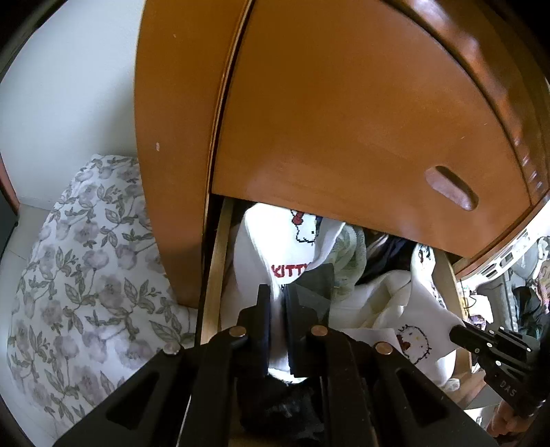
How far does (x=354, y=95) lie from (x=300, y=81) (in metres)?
0.027

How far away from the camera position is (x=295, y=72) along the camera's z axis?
0.235ft

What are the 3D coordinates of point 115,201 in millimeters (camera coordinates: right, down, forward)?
(-367, -80, 382)

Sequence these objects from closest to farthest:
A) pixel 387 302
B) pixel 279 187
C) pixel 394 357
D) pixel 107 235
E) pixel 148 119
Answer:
pixel 394 357 < pixel 148 119 < pixel 279 187 < pixel 387 302 < pixel 107 235

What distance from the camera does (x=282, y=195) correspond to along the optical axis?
0.451 feet

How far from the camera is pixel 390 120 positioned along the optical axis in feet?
0.287

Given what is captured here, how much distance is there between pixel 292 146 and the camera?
10.6cm

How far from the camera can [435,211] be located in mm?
145

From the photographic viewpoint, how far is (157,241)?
0.545 feet

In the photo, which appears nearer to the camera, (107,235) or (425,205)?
(425,205)

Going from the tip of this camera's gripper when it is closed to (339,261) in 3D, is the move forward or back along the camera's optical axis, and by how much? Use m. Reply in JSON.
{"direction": "forward", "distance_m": 0.061}

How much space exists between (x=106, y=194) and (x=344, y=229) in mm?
515

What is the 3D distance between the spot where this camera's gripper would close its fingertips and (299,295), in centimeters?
4.6

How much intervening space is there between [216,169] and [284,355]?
0.111 meters

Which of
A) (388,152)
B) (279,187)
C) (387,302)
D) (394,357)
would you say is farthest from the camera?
(387,302)

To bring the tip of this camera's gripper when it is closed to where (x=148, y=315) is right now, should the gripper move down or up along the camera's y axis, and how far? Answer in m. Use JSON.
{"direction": "down", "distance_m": 0.099}

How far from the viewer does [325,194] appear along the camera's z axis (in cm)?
13.6

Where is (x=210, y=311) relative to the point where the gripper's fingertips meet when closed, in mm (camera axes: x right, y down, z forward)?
(-41, 14, -4)

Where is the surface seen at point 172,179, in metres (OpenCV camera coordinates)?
(-0.061, -0.034, 0.113)

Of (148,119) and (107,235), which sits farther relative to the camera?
(107,235)

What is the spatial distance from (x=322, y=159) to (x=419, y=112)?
6.5 cm

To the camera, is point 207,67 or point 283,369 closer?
point 207,67

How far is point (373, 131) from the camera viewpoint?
95 millimetres

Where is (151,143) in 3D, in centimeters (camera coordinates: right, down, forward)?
(-6.6, -5.0, 9.1)

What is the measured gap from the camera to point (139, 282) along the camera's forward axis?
31.7 cm

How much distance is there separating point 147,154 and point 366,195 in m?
0.142

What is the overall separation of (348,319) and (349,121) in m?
0.181
